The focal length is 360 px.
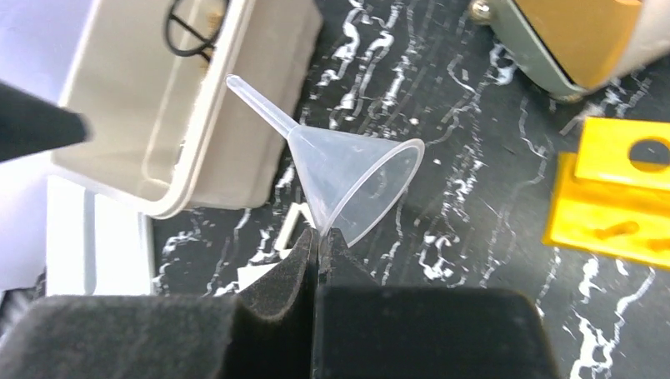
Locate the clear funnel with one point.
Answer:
(346, 169)

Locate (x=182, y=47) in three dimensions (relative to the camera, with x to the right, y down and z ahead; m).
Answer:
(-0.199, -0.187, 0.475)

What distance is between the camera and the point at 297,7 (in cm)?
37.1

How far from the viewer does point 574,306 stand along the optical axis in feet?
0.909

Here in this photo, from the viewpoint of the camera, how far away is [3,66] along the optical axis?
1.693ft

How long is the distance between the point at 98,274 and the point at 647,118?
2.126ft

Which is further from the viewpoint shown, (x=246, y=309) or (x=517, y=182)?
(x=517, y=182)

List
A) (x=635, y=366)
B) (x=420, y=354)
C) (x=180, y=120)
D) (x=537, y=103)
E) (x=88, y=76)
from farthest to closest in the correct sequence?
(x=180, y=120), (x=88, y=76), (x=537, y=103), (x=635, y=366), (x=420, y=354)

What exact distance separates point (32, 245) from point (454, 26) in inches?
29.11

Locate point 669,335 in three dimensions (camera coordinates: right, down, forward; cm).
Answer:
(23.9, 10.4, 25.0)

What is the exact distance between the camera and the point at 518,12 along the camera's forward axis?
244 mm

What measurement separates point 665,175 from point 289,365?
9.39 inches

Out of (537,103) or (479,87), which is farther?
(479,87)

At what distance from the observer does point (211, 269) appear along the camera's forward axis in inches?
17.35

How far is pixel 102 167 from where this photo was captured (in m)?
0.412

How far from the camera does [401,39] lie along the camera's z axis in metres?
0.384

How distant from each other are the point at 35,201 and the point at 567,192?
0.757m

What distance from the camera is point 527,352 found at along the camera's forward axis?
0.030m
